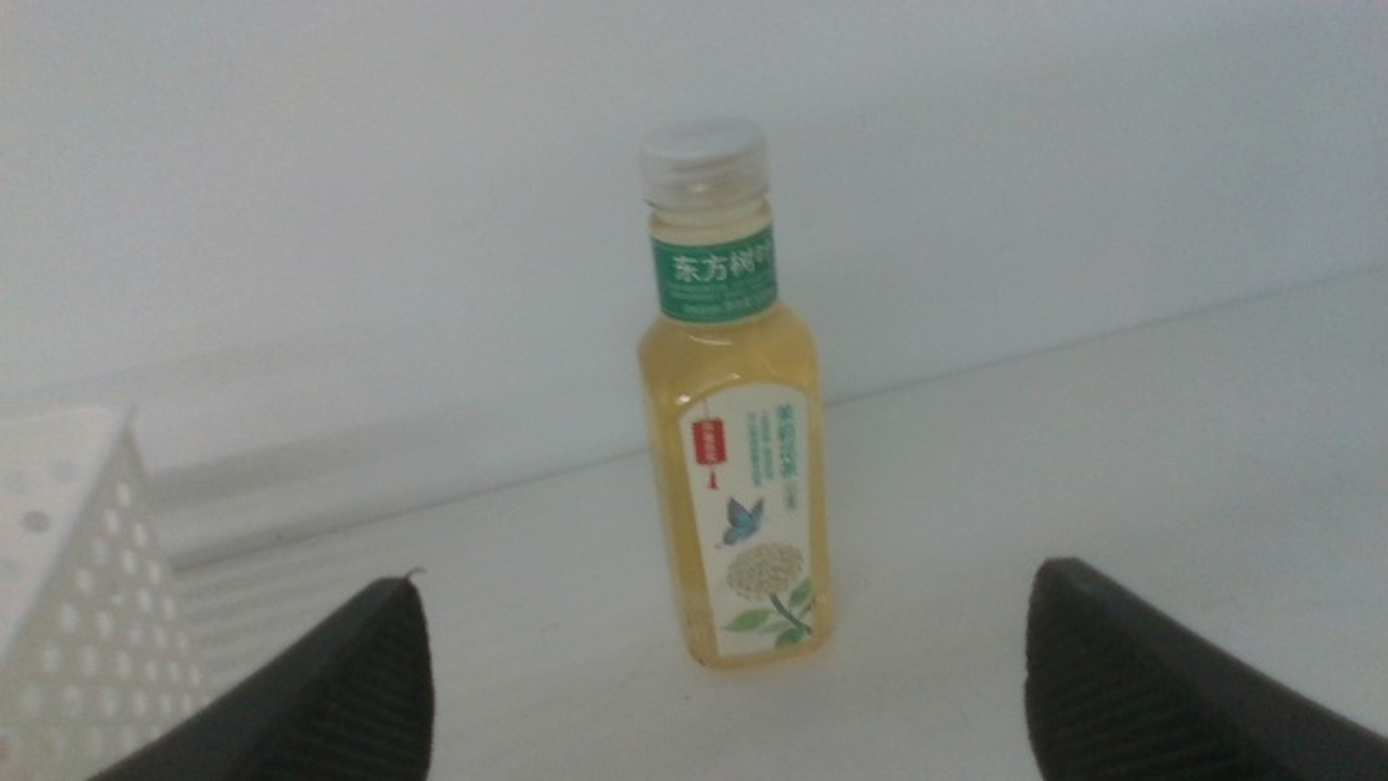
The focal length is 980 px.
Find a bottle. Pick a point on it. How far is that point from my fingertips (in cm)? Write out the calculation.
Where the fingertips would meet: pixel (728, 647), depth ≈ 11.9 cm
Bottle: pixel (736, 437), depth ≈ 33.6 cm
Forward = object depth - fingertip depth = 33.6 - 11.9 = 21.7 cm
Right of the fingertips ≈ 1.0 cm
Down from the fingertips ≈ -1.5 cm
Total distance = √(forward² + right² + down²) = √(21.7² + 1.0² + (-1.5)²) = 21.8 cm
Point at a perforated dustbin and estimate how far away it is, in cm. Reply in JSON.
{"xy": [66, 586], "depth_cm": 28.4}
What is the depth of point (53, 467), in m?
0.327
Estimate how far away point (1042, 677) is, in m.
0.114
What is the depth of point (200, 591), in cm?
47.2
